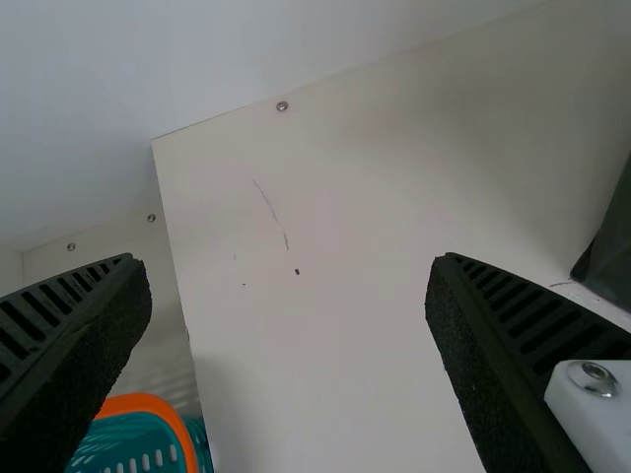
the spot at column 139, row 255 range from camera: 23.6 inches
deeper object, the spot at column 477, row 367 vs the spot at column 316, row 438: the spot at column 316, row 438
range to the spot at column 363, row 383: 14.2 inches
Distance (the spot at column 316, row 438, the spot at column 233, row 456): 3.2 inches
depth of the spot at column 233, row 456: 13.9 inches
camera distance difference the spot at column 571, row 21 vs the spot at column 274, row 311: 2.8 inches
